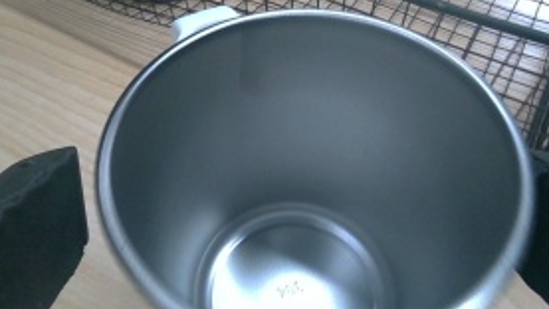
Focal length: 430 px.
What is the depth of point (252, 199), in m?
0.133
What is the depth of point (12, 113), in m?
0.239
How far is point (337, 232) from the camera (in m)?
0.132
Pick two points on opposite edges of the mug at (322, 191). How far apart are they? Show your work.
Physical size ≈ 7.5 cm
Edges: (98, 191), (534, 191)
Apparent size = 534 − 98 = 436 px
